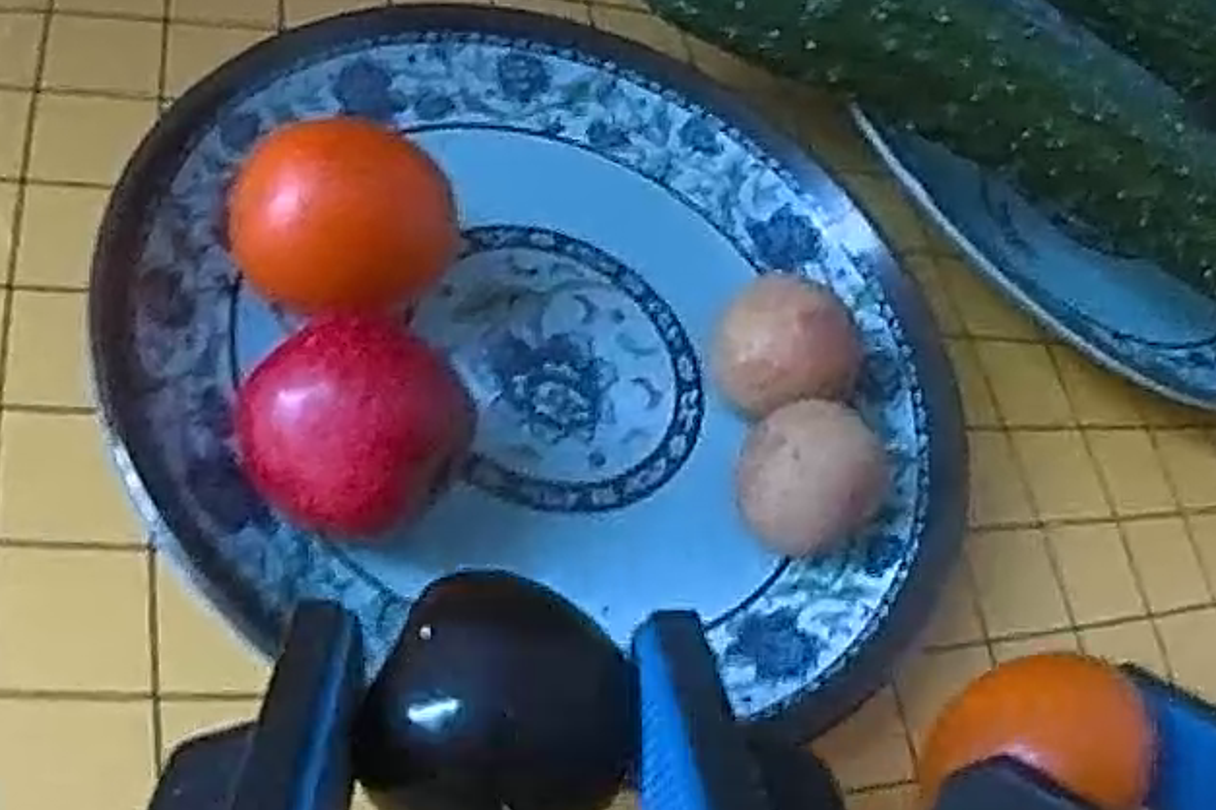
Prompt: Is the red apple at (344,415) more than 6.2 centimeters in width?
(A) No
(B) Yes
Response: A

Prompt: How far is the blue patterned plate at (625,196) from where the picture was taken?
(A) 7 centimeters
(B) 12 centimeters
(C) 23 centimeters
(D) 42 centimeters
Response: C

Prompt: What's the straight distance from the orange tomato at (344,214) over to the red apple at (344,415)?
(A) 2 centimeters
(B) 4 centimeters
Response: B

